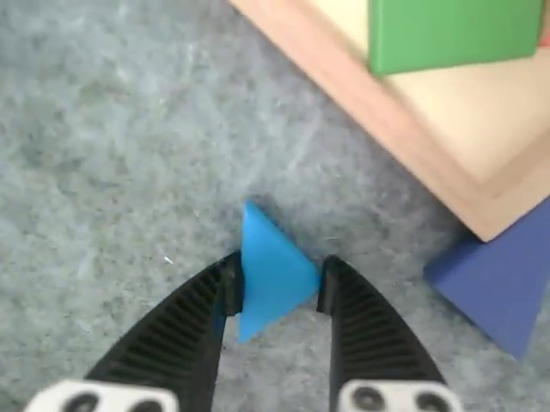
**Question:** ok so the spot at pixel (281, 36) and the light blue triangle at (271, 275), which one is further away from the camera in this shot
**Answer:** The light blue triangle at (271, 275)

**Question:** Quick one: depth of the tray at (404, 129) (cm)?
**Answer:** Roughly 9.9 cm

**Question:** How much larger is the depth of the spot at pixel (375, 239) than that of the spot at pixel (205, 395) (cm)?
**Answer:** Roughly 3.1 cm

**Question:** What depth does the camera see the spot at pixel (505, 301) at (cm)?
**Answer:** Roughly 12.3 cm

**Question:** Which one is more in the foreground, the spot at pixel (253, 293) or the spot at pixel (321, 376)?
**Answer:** The spot at pixel (253, 293)

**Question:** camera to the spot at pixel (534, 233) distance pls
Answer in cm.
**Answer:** Roughly 11.4 cm

